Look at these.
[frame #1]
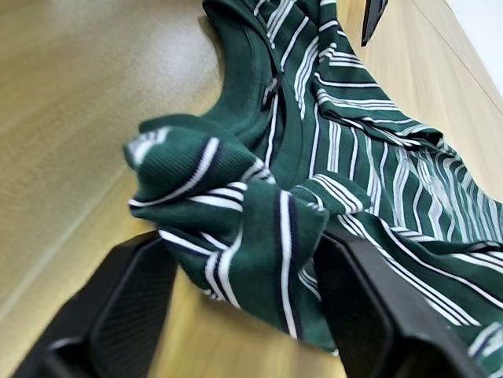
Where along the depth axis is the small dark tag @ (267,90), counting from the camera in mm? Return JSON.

{"result_mm": 157}

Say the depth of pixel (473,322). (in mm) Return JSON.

{"result_mm": 135}

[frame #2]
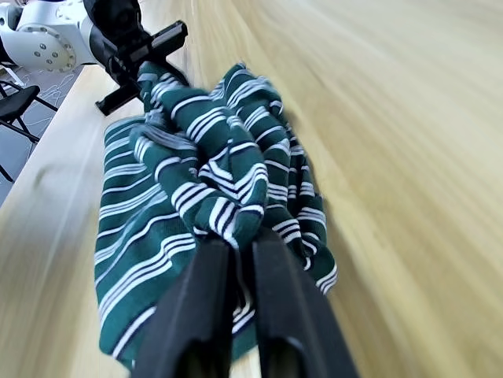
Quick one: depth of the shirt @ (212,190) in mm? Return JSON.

{"result_mm": 103}

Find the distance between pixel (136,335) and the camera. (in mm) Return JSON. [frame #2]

{"result_mm": 100}

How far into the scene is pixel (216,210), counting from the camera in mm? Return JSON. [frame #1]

{"result_mm": 83}

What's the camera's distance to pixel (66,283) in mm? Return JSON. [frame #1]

{"result_mm": 84}

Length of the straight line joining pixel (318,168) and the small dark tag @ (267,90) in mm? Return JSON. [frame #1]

{"result_mm": 61}

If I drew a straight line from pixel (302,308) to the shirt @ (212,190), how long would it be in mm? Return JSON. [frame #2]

{"result_mm": 62}

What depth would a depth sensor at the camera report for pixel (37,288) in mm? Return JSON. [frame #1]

{"result_mm": 80}

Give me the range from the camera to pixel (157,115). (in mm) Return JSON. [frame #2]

{"result_mm": 169}

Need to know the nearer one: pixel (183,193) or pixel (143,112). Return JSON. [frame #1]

{"result": "pixel (183,193)"}

